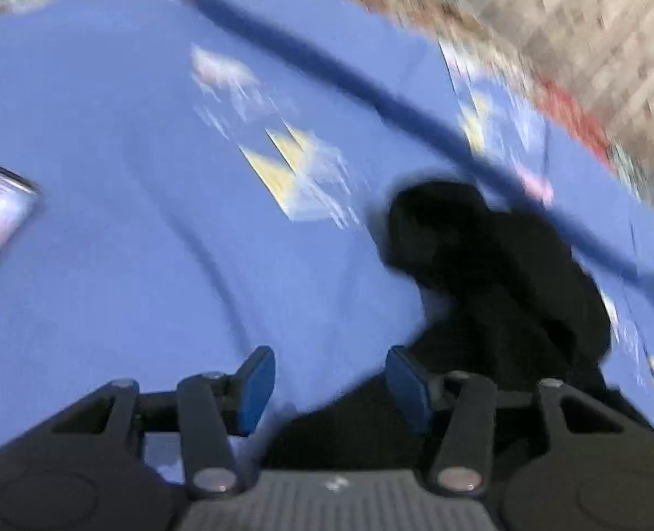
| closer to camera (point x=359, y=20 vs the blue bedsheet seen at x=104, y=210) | blue bedsheet seen at x=104, y=210 |
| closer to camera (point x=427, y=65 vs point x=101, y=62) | point x=101, y=62 |
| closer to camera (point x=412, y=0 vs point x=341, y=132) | point x=341, y=132 |
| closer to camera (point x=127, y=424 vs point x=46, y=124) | point x=127, y=424 |
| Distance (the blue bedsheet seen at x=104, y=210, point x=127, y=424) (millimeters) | 187 |
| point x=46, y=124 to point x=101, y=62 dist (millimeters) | 121 |
